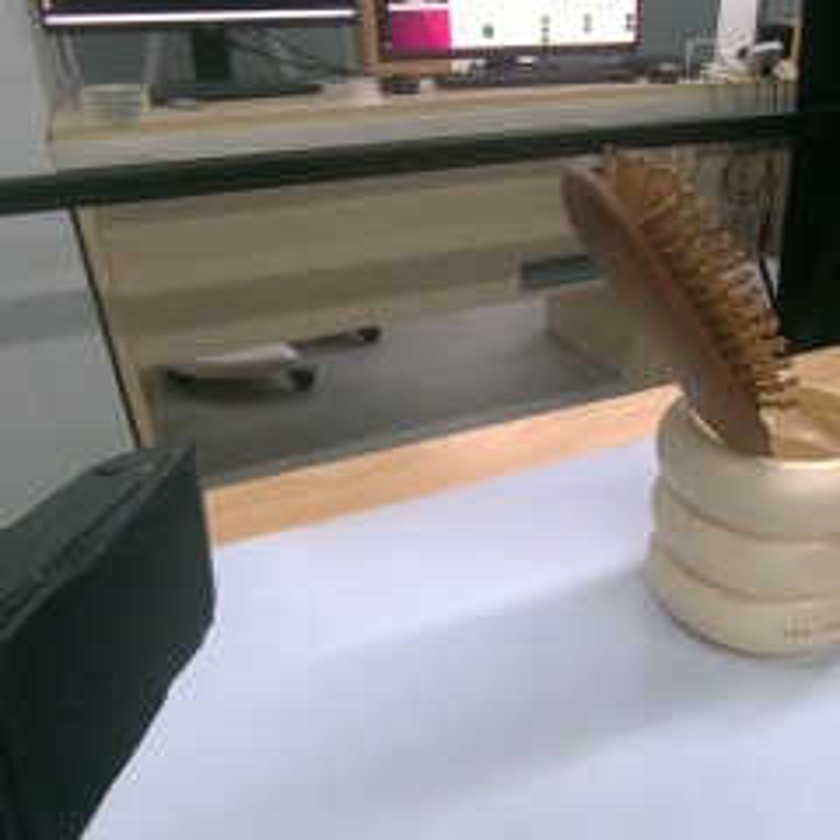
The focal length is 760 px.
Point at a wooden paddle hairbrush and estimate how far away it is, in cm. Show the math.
Location: (666, 260)
Opposite edges: (641, 329), (740, 263)
Size in pixels = √((740 - 641)² + (329 - 263)²) = 119 px
True size ≈ 4.1 cm
Depth = focal length · true size / size in pixels = 760 · 4.1 / 119 = 26.2 cm
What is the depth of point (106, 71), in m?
1.75
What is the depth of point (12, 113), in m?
1.12
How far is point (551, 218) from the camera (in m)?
1.57
